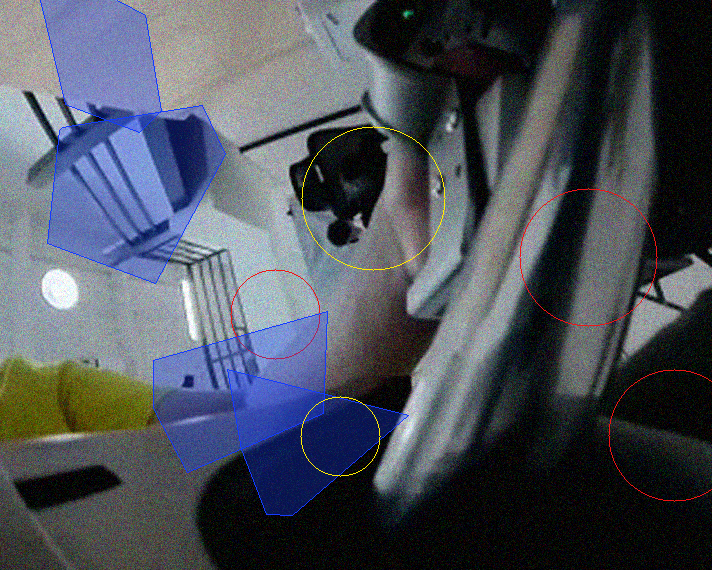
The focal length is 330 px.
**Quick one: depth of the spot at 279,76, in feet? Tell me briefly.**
5.5 ft from the camera.

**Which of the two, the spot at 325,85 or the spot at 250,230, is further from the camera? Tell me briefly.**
The more distant is the spot at 250,230.

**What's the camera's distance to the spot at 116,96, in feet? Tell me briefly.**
That's 4.1 ft.

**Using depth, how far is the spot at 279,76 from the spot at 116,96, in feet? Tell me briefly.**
Just about 2.8 ft.

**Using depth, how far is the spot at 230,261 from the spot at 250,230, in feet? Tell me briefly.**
Straight line: 2.2 ft.

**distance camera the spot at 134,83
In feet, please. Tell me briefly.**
4.0 ft.

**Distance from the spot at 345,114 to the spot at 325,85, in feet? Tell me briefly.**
About 1.7 ft apart.

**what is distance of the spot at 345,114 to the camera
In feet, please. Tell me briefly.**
The depth is 8.0 ft.

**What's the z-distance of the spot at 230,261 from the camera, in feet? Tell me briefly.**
14.2 ft or so.

